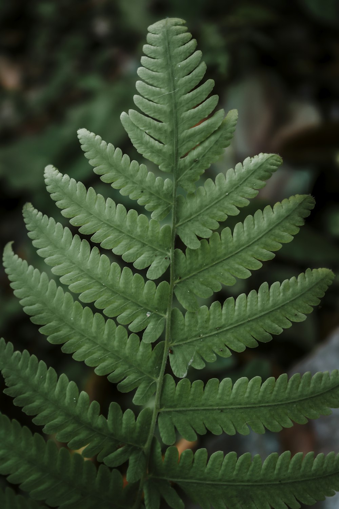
1. How wide should I open the fingers to get around the pointed frond apex near (177, 107) in cm? Digits only.
4.5
2. Measure the width of the fern leaflet near (243, 319) from the image. (Unit: cm) Digits only.
2.1
3. Actual length of the pointed frond apex near (177, 107), please. (Unit: cm) Digits only.
6.8
